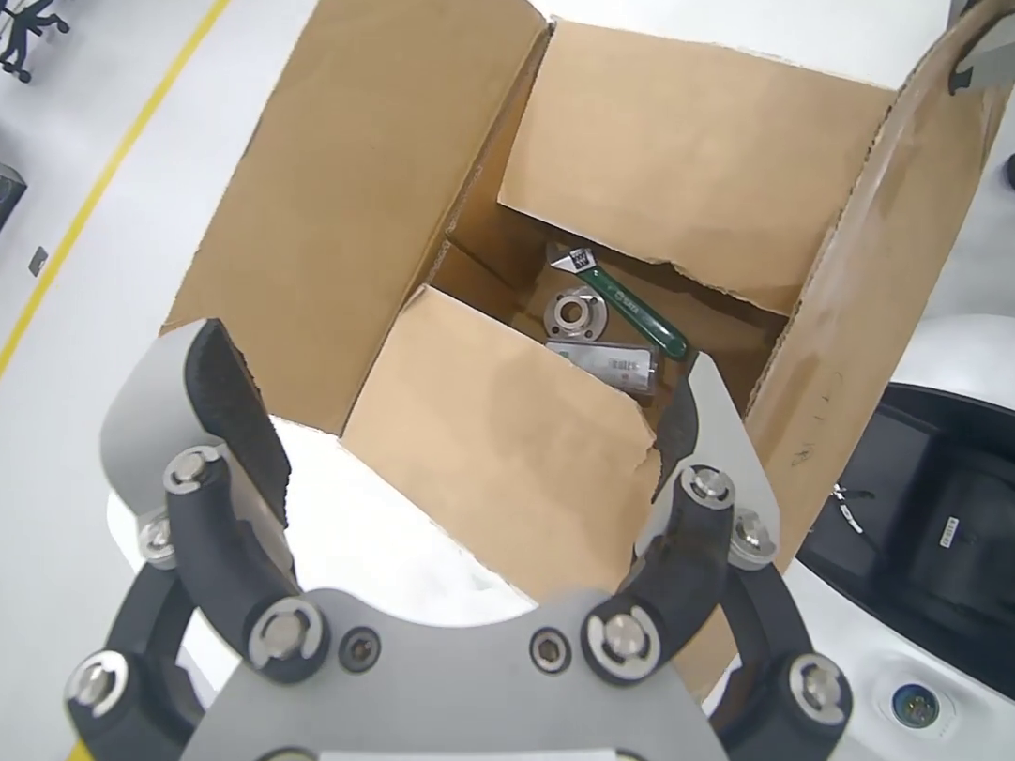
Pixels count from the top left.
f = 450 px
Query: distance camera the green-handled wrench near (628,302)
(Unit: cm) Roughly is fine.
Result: 36cm
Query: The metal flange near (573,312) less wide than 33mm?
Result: no
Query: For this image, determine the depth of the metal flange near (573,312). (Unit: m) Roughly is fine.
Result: 0.39m
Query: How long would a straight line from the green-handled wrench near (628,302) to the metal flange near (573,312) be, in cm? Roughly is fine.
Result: 5cm
